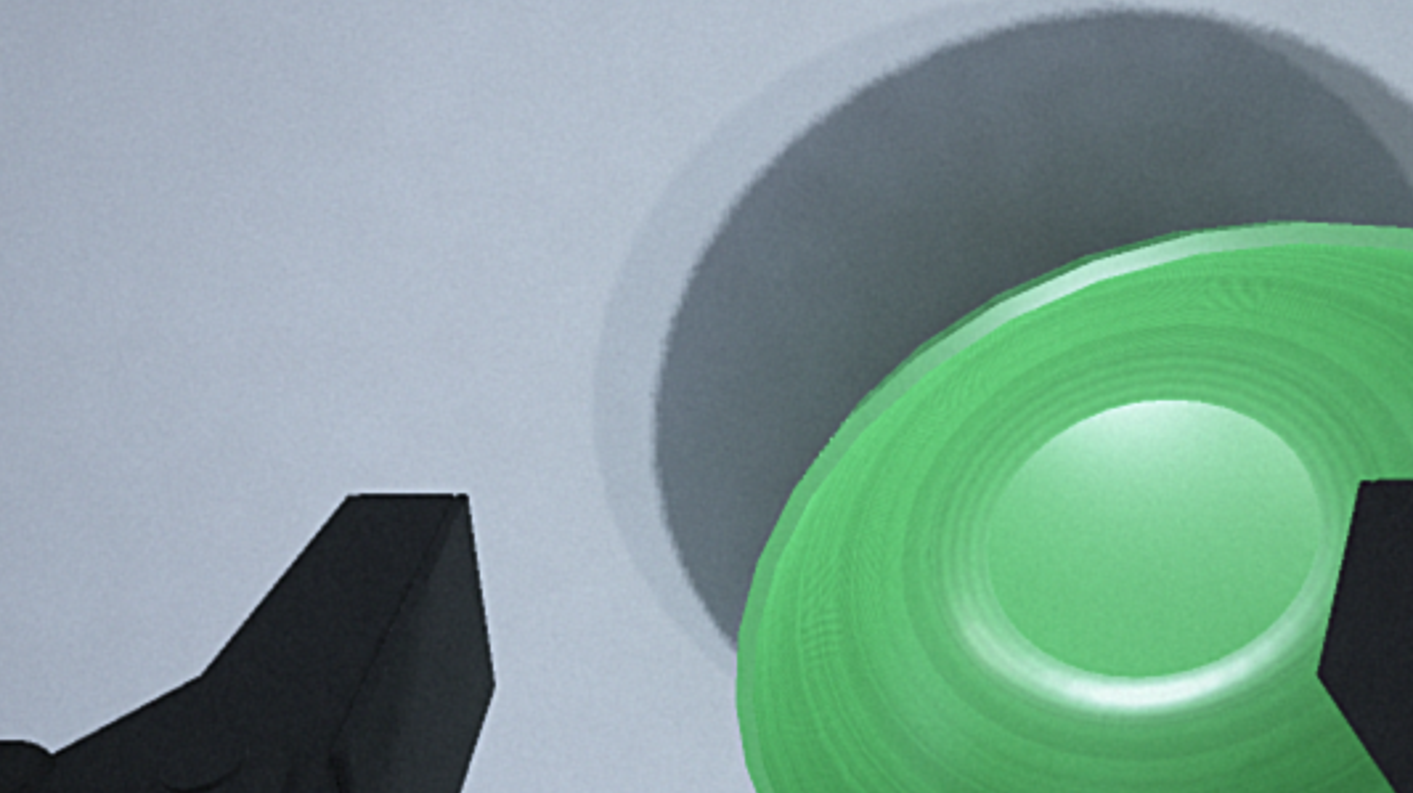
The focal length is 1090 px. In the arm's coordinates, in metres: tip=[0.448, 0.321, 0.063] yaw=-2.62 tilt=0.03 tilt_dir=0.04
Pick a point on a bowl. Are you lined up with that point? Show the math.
Bowl: pixel (1146, 590)
Where the gripper would land: (854, 220)
Error right in the image ≈ 0.061 m
Error up in the image ≈ -0.079 m
Image right, in the arm's axes = (cos(yaw), sin(yaw)) = (cos(-2.62), sin(-2.62)) = (-0.867, -0.498)
Image up, in the arm's axes = (-sin(yaw), cos(yaw)) = (0.498, -0.867)
Move = error right · image right + error up · image up = 0.061 · (-0.867, -0.498) + (-0.079) · (0.498, -0.867) = (-0.092, 0.038) m
New position = tip + move = (0.448, 0.321) + (-0.092, 0.038) = (0.356, 0.359) m
Distance to move = √((-0.092)² + 0.038²) = 0.100 m
Lined up (within 0.02 m)? 0.100 ≥ 0.02, so no
